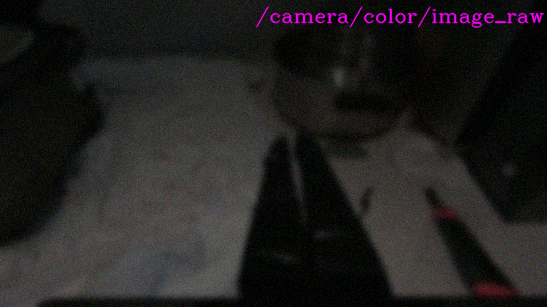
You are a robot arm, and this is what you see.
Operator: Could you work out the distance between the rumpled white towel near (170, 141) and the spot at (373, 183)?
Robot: roughly 13.0 inches
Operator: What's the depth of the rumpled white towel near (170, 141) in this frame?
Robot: roughly 17.9 inches
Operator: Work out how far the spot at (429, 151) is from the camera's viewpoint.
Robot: roughly 18.0 inches
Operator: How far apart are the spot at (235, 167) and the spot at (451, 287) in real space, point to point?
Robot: roughly 11.8 inches
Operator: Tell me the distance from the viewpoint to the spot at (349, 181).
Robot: roughly 16.3 inches
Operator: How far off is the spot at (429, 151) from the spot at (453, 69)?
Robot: roughly 5.2 inches
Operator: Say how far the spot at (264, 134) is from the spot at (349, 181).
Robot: roughly 6.3 inches
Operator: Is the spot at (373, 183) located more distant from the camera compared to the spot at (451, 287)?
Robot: yes
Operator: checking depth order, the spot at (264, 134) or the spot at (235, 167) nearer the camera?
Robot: the spot at (235, 167)
